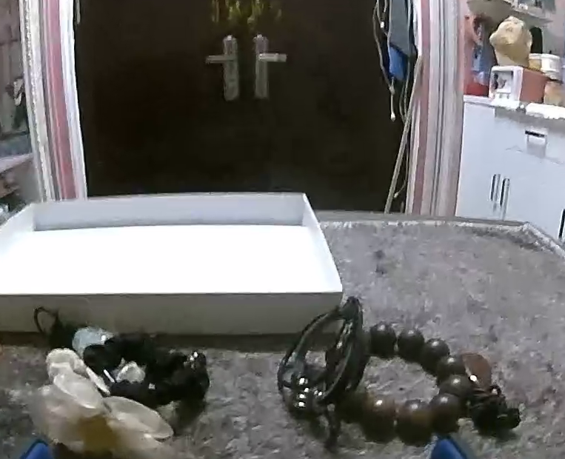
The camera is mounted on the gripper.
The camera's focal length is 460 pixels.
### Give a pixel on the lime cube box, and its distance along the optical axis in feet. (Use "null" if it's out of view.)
null

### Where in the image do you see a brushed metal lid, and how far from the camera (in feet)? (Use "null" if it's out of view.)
null

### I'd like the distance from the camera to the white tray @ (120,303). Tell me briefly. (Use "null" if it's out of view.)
Roughly 0.9 feet.

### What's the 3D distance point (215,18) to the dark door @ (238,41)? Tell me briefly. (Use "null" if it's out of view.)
Looks like 0.5 feet.

